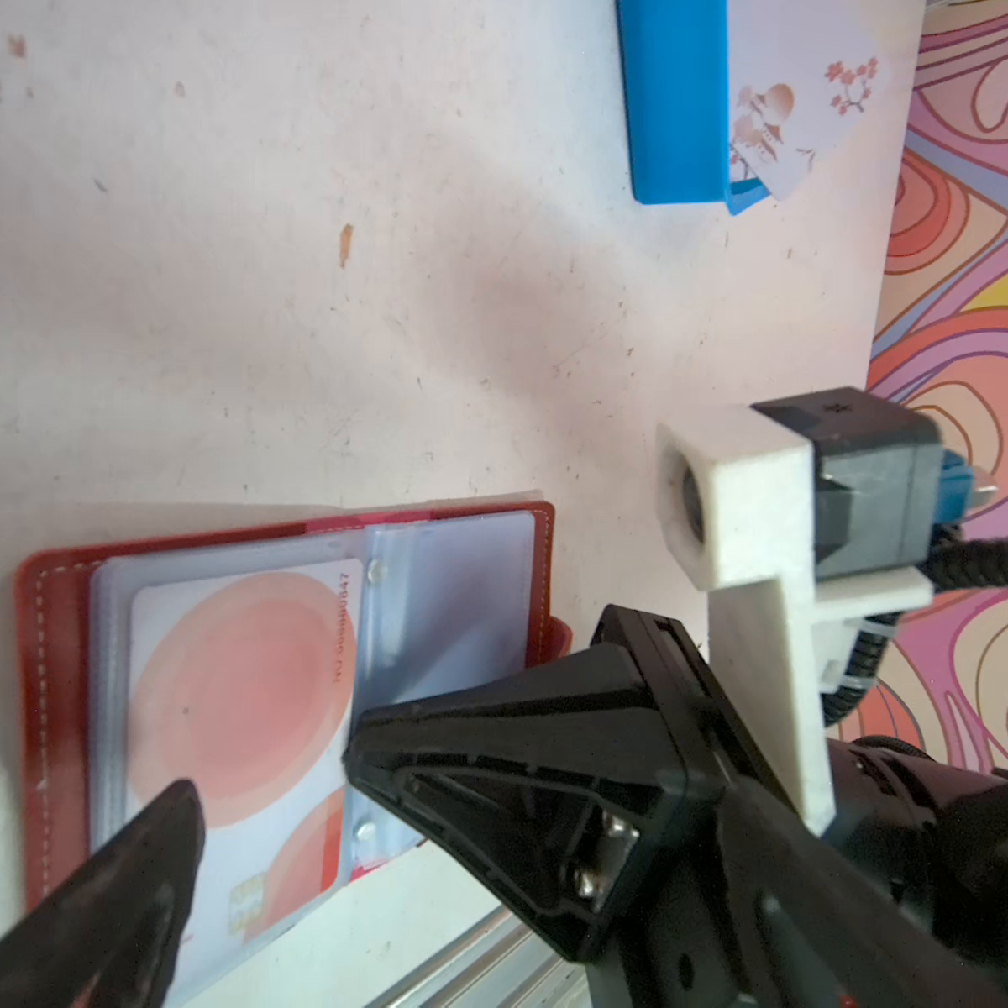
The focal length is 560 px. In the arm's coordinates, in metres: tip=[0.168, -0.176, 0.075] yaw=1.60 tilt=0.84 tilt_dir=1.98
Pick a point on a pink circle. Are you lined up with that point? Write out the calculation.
Pink circle: at (241, 698)
Where the gripper would land if lowered straight down: (279, 691)
Offset right in the picture ≈ -0.009 m
Offset up in the picture ≈ 0.001 m
Picture right, in the arm's axes = (cos(yaw), sin(yaw)) = (cos(1.60), sin(1.60)) = (-0.029, 1.000)
Picture up, in the arm's axes = (-sin(yaw), cos(yaw)) = (-1.000, -0.029)
Move = offset right × picture right + offset up × picture up = -0.009 × (-0.029, 1.000) + 0.001 × (-1.000, -0.029) = (-0.001, -0.009) m
Goal = tip + move = (0.168, -0.176) + (-0.001, -0.009) = (0.167, -0.185) m
Distance to move = √((-0.001)² + (-0.009)²) = 0.009 m
Lined up (within 0.02 m)? 0.009 < 0.02, so yes
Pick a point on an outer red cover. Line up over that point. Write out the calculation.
Outer red cover: at (56, 572)
Where the gripper would land if lowered straight down: (279, 691)
Offset right in the picture ≈ -0.038 m
Offset up in the picture ≈ 0.034 m
Picture right, in the arm's axes = (cos(yaw), sin(yaw)) = (cos(1.60), sin(1.60)) = (-0.029, 1.000)
Picture up, in the arm's axes = (-sin(yaw), cos(yaw)) = (-1.000, -0.029)
Move = offset right × picture right + offset up × picture up = -0.038 × (-0.029, 1.000) + 0.034 × (-1.000, -0.029) = (-0.033, -0.039) m
Goal = tip + move = (0.168, -0.176) + (-0.033, -0.039) = (0.135, -0.215) m
Distance to move = √((-0.033)² + (-0.039)²) = 0.051 m
Lined up before moving (within 0.02 m)? 0.051 ≥ 0.02, so no
